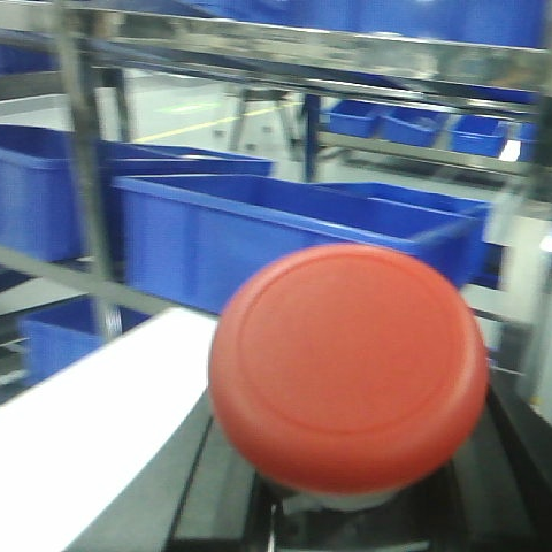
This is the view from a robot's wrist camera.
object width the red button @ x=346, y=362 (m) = 0.038
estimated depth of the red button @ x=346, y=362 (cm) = 7.6
